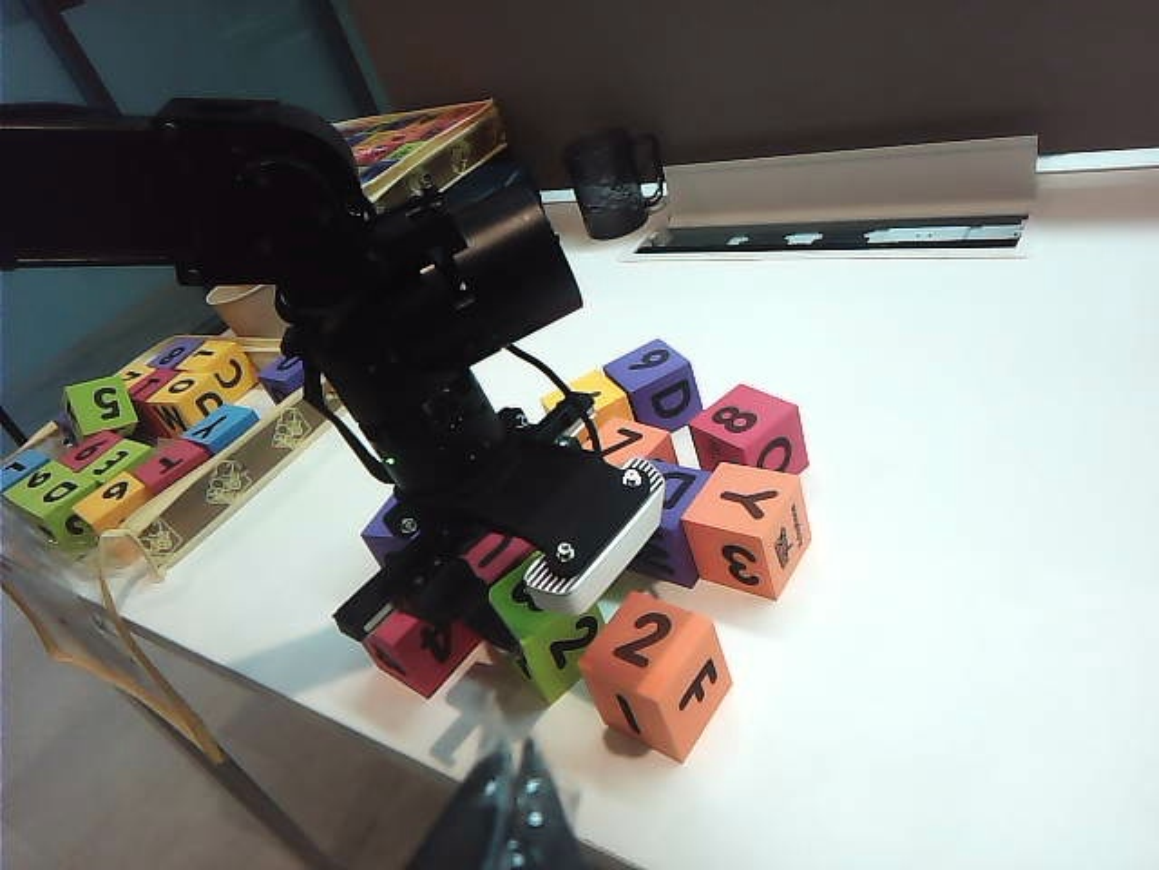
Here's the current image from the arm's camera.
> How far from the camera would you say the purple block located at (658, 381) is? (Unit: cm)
58.2
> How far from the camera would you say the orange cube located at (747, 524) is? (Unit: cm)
44.5
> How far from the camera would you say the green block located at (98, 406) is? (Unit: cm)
80.6
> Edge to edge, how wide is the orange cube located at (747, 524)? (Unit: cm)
7.4
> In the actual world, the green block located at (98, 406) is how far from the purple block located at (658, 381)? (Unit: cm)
57.3
